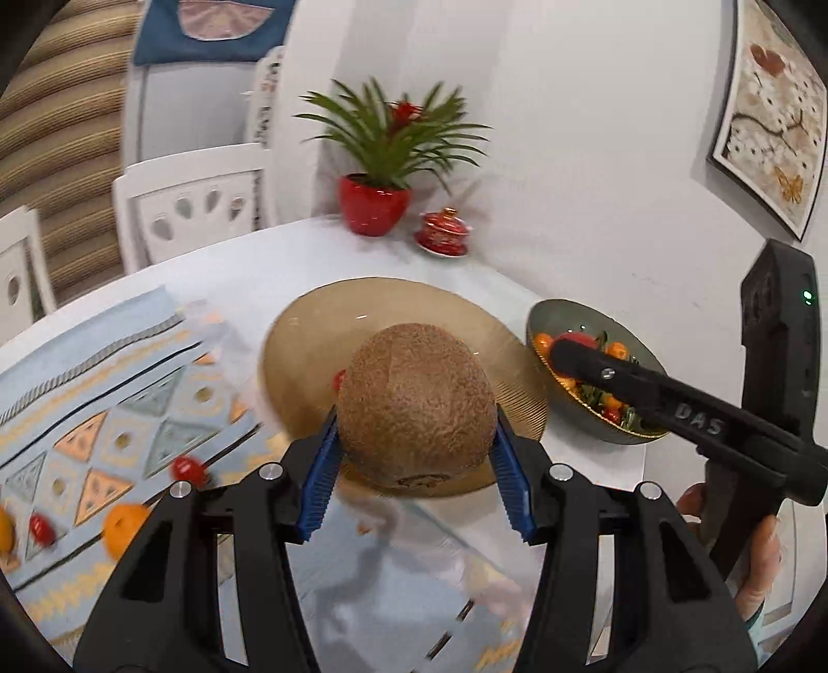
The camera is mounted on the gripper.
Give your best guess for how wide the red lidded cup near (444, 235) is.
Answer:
My estimate is 3.8 inches.
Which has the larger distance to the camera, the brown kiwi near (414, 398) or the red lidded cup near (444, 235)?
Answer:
I think the red lidded cup.
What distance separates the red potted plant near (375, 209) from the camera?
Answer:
Depth: 23.3 inches.
